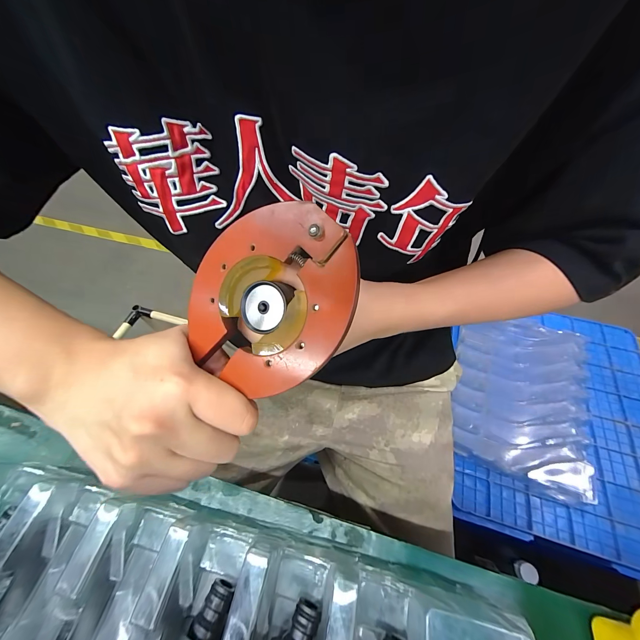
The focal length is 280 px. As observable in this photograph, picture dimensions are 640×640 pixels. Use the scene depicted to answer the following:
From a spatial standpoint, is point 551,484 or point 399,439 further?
point 551,484

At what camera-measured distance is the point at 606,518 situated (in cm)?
53.7

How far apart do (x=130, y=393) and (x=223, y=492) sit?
14.9 cm

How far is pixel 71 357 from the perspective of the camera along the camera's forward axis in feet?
0.547

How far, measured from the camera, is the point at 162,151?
0.617 feet

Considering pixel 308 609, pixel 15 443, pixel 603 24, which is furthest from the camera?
pixel 15 443

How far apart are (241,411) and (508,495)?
0.665 m

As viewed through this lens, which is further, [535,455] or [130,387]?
[535,455]

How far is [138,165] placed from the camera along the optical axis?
19.1cm

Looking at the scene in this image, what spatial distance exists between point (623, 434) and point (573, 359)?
17.8cm

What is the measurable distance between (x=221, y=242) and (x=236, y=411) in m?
0.101

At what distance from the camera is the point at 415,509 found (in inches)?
13.73

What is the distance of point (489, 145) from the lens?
187 millimetres

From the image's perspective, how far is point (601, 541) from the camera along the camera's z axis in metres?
0.519

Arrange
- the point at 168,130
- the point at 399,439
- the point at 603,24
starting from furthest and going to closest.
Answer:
the point at 399,439, the point at 168,130, the point at 603,24

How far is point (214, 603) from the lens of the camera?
0.166m

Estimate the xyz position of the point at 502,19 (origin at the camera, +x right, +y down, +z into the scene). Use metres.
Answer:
(0.109, -0.179, 0.165)

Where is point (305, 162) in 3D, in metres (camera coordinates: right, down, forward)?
(-0.010, -0.114, 0.200)

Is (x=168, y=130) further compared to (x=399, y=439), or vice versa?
(x=399, y=439)

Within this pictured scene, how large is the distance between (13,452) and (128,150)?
0.293 metres

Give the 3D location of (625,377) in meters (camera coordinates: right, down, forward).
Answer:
(0.746, 0.141, 0.675)

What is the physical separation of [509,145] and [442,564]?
0.310 metres

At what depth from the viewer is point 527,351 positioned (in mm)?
719
